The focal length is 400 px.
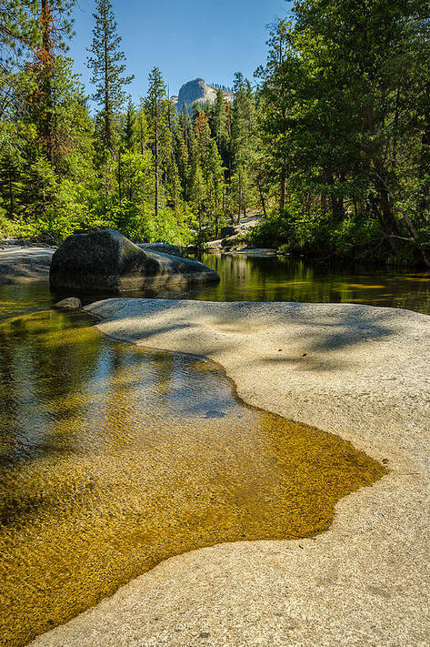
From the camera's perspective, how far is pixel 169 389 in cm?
422

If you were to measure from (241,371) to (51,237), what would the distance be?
51.5 feet

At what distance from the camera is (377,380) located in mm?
3912

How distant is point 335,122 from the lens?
50.4 ft

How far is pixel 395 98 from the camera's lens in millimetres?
14685

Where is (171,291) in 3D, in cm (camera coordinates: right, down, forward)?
(-125, -91, 1146)

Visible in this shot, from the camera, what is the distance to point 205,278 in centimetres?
1345

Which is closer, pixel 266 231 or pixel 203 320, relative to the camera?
pixel 203 320

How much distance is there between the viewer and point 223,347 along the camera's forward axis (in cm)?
547

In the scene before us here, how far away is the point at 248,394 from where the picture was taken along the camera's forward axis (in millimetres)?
3958

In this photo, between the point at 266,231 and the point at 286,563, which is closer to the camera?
the point at 286,563

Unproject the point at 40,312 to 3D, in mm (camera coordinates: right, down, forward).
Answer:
(-3529, -220, 8084)

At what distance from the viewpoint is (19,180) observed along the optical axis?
22820 mm

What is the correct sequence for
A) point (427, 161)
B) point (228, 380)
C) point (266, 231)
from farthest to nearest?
point (266, 231) > point (427, 161) > point (228, 380)

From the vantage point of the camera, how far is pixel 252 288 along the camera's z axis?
12.0 m

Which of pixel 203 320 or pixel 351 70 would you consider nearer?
pixel 203 320

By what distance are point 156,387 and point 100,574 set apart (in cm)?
248

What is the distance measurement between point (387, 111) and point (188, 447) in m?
15.9

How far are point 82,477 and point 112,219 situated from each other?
1705 cm

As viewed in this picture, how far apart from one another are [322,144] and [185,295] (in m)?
9.43

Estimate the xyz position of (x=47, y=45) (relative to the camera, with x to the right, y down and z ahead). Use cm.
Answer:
(-753, -1247, 1796)

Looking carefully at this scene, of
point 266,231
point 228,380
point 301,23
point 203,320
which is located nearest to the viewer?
point 228,380

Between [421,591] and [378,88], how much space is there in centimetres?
1731
